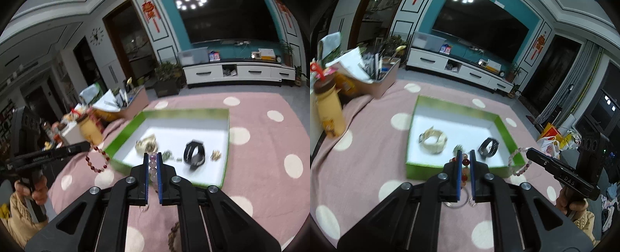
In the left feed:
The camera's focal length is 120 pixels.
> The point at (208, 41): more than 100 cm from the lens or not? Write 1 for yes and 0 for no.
1
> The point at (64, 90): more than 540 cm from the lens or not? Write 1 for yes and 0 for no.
0
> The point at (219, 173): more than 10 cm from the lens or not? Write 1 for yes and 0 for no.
1
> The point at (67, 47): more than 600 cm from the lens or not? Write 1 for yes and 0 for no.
0
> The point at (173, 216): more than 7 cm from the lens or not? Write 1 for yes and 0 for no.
1
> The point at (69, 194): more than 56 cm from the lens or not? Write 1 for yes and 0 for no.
0
